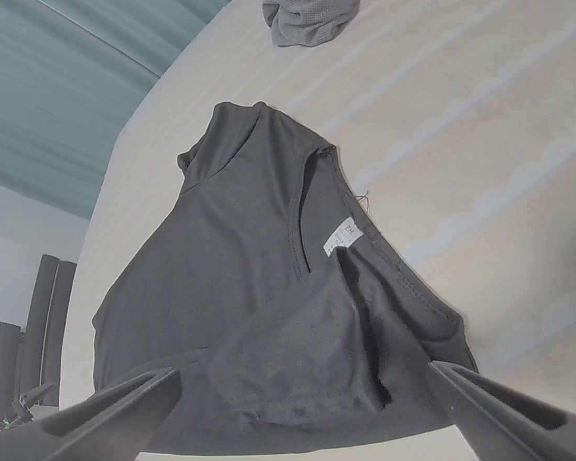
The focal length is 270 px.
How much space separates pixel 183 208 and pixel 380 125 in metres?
0.288

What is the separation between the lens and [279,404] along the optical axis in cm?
18.1

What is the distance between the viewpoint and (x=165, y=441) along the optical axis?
258 millimetres

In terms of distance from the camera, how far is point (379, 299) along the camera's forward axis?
166mm

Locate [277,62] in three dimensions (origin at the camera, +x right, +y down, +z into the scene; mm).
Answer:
(-18, -257, 377)

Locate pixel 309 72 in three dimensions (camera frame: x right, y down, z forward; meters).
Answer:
(0.026, -0.197, 0.310)

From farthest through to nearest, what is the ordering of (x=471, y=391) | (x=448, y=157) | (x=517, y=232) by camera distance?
(x=448, y=157) → (x=517, y=232) → (x=471, y=391)

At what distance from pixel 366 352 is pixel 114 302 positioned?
509 millimetres

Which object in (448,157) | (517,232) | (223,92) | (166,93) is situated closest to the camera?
(517,232)

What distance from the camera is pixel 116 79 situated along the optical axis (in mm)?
1351

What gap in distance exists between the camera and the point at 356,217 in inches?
7.81

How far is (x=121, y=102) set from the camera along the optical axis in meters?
1.485

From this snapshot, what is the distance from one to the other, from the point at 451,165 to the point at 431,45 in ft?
0.456

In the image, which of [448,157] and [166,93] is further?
[166,93]

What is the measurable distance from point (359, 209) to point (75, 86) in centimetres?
197.4

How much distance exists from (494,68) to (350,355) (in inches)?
9.60

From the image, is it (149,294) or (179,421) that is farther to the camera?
(149,294)

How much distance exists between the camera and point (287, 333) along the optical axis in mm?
200

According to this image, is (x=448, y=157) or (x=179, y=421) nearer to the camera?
(x=448, y=157)

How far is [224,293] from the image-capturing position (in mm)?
266

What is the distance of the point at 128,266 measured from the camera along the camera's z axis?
0.463 m

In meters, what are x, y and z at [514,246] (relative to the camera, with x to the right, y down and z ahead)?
(0.129, 0.009, 0.125)

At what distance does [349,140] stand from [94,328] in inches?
25.54
